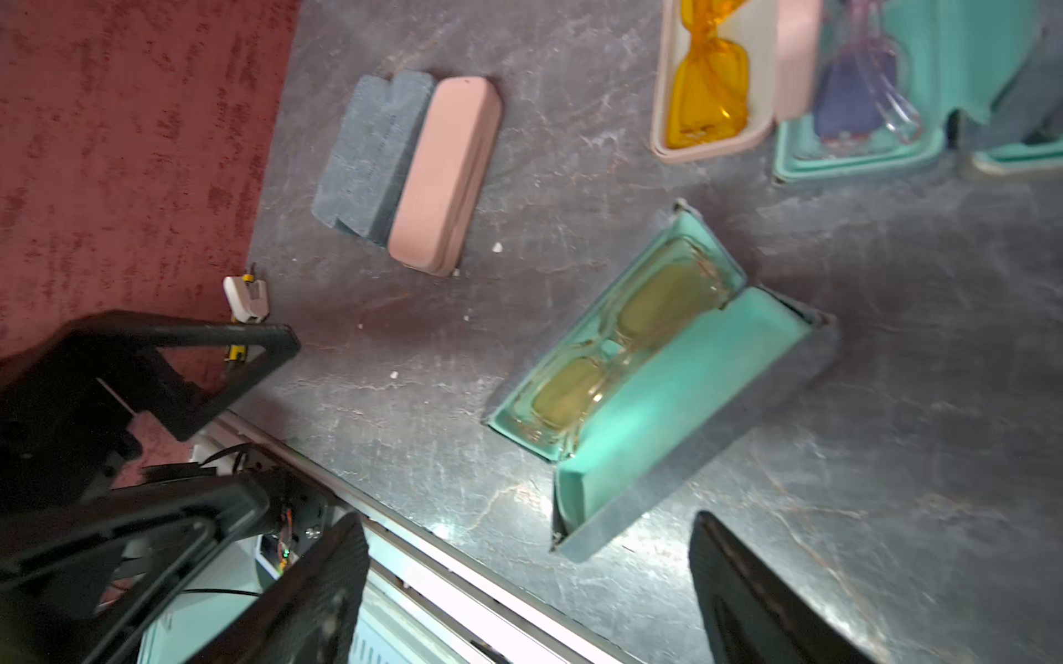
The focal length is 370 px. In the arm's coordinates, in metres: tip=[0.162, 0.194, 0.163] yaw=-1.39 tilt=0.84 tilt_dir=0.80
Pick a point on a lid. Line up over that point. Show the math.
Lid: pixel (690, 402)
Going straight down, the gripper lands at: (641, 475)
Offset right in the image ~ 0.015 m
Offset up in the image ~ 0.033 m
Image right, in the arm's axes = (cos(yaw), sin(yaw)) = (cos(-1.39), sin(-1.39)) = (0.180, -0.984)
Image up, in the arm's axes = (-sin(yaw), cos(yaw)) = (0.984, 0.180)
Move = offset right * image right + offset up * image up = 0.015 * (0.180, -0.984) + 0.033 * (0.984, 0.180) = (0.035, -0.009) m
Goal = tip + move = (0.162, 0.194) + (0.035, -0.009) = (0.197, 0.185) m
Length of the move = sqrt(0.035**2 + (-0.009)**2) = 0.036 m
Lined up to begin with (within 0.02 m)? 0.036 >= 0.02, so no
